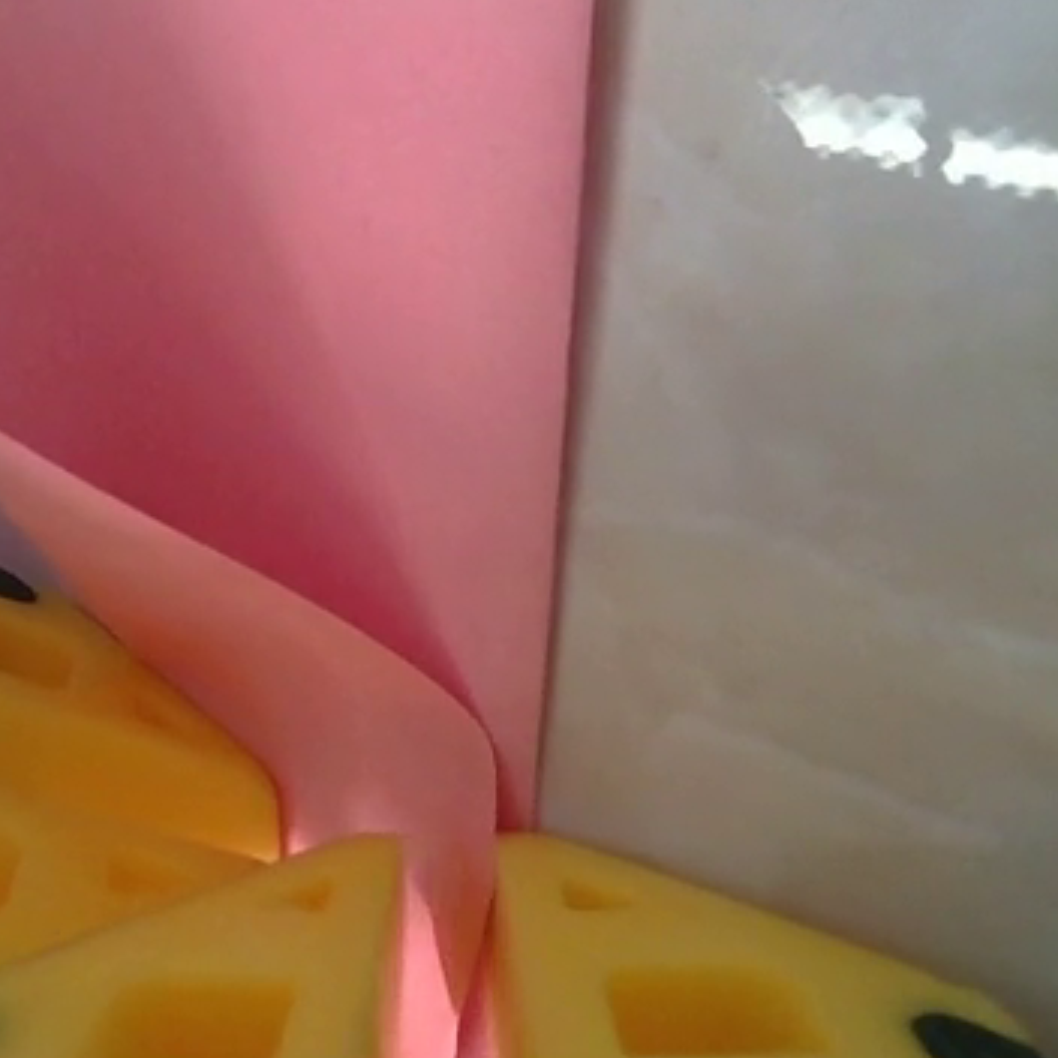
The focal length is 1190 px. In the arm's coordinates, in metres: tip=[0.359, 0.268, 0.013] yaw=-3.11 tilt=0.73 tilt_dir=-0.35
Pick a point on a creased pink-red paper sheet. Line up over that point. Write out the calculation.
Creased pink-red paper sheet: pixel (187, 211)
Where the gripper would land: (454, 888)
Gap right in the picture ≈ -0.021 m
Gap up in the picture ≈ 0.053 m
Picture right, in the arm's axes = (cos(yaw), sin(yaw)) = (cos(-3.11), sin(-3.11)) = (-1.000, -0.032)
Picture up, in the arm's axes = (-sin(yaw), cos(yaw)) = (0.032, -1.000)
Move = gap right × picture right + gap up × picture up = -0.021 × (-1.000, -0.032) + 0.053 × (0.032, -1.000) = (0.023, -0.052) m
New position = tip + move = (0.359, 0.268) + (0.023, -0.052) = (0.382, 0.216) m
Distance to move = √(0.023² + (-0.052)²) = 0.057 m
Lined up before moving (within 0.02 m)? 0.057 ≥ 0.02, so no
